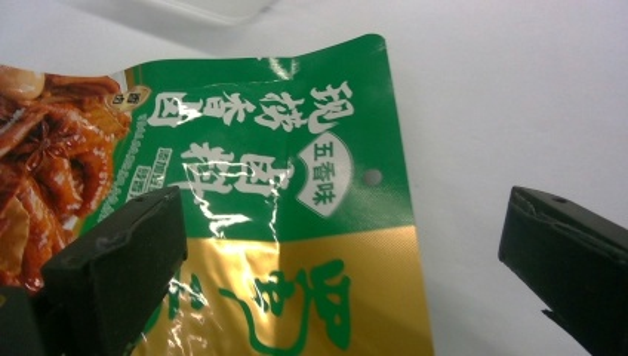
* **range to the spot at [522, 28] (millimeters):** 210
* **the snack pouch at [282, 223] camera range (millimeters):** 132
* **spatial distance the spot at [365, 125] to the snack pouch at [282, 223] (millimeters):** 55
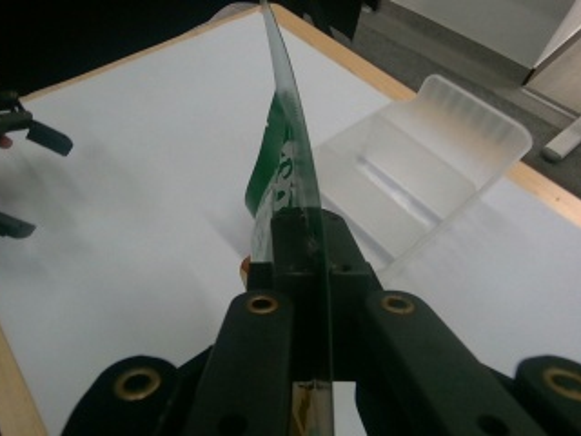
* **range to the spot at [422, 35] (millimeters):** 1808
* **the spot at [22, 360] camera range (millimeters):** 312
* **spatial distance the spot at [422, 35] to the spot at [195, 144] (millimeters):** 1691
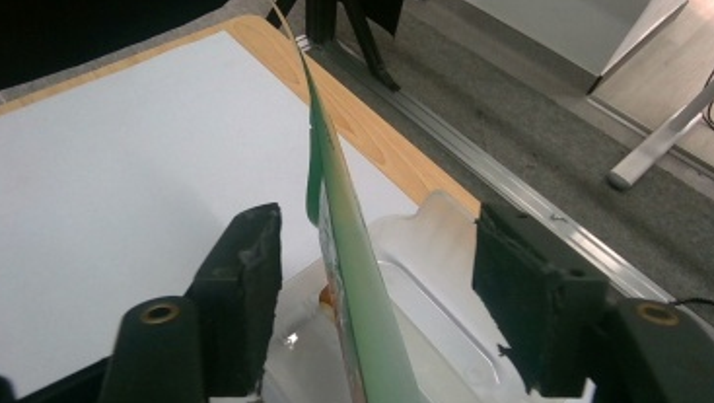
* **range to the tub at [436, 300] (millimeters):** 308
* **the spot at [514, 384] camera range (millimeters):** 282
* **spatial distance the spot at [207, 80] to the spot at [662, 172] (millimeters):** 1424
